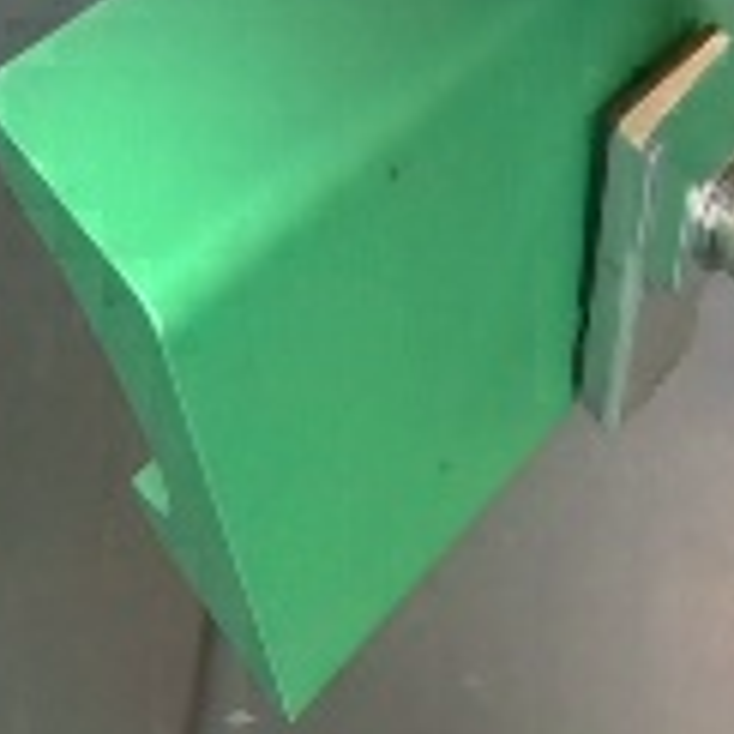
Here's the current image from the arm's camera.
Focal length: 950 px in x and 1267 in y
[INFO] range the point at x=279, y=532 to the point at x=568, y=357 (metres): 0.052
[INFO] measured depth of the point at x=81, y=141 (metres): 0.100
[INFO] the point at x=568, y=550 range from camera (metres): 0.321
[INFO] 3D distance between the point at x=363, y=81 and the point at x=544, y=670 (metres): 0.228
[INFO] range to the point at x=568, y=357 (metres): 0.141
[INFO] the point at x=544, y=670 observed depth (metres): 0.299
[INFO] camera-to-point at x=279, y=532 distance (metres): 0.114
